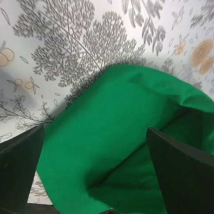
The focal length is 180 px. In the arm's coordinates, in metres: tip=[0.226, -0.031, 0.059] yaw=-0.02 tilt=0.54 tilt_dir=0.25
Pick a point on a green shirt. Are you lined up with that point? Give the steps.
Green shirt: at (134, 129)
Going straight down, the gripper lands at: (73, 102)
Offset right in the picture ≈ 0.087 m
Offset up in the picture ≈ -0.083 m
Picture right, in the arm's axes = (cos(yaw), sin(yaw)) = (cos(-0.02), sin(-0.02)) = (1.000, -0.020)
Picture up, in the arm's axes = (-sin(yaw), cos(yaw)) = (0.020, 1.000)
Move = offset right × picture right + offset up × picture up = 0.087 × (1.000, -0.020) + (-0.083) × (0.020, 1.000) = (0.085, -0.085) m
Target = tip + move = (0.226, -0.031) + (0.085, -0.085) = (0.311, -0.116) m
Distance to move = √(0.085² + (-0.085)²) = 0.120 m
Lined up (within 0.02 m)? 0.120 ≥ 0.02, so no
